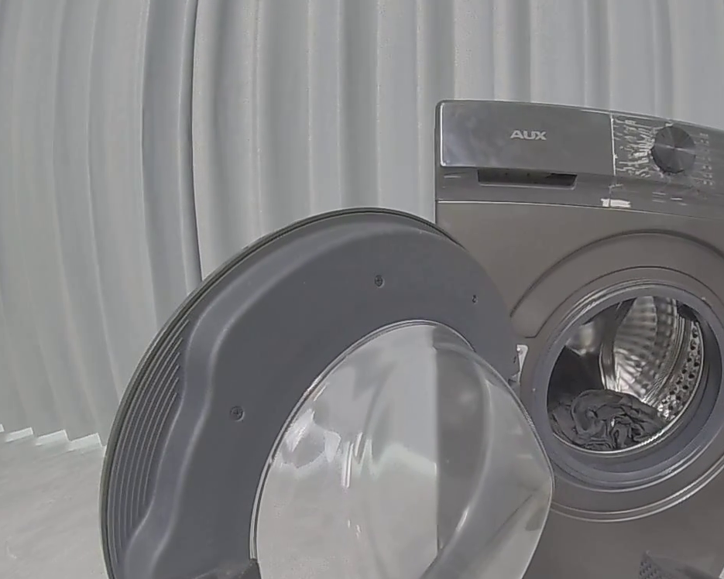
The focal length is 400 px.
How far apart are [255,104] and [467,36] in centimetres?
54.2

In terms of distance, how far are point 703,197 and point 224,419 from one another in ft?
1.876

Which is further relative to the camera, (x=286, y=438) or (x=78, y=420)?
(x=78, y=420)

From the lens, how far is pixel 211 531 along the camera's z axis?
202 mm

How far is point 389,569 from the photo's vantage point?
21.9 centimetres

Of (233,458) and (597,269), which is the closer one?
(233,458)

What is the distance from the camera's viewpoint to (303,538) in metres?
0.222

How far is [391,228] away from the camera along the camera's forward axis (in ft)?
0.950

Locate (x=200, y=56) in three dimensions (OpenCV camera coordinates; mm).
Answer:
(-436, -620, 999)

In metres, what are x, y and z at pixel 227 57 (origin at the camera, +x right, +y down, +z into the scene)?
(-0.372, -0.623, 1.024)

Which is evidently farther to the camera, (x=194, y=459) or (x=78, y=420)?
(x=78, y=420)

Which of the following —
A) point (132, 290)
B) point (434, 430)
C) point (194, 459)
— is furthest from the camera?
point (132, 290)

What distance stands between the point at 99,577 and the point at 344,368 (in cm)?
95.7

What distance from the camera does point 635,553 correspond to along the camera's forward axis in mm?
493

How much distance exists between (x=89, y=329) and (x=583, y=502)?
1458 millimetres

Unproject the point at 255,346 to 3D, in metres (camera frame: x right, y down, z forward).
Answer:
(-0.059, 0.030, 0.221)

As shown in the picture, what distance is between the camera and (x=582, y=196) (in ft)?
1.446

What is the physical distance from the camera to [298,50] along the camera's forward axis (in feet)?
3.275

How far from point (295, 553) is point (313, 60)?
107.6 centimetres

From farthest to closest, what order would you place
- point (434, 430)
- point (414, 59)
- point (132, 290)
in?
point (132, 290), point (414, 59), point (434, 430)

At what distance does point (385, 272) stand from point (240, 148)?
0.922 metres

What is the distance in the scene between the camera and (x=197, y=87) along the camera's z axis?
1013 millimetres

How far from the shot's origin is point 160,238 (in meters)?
1.115
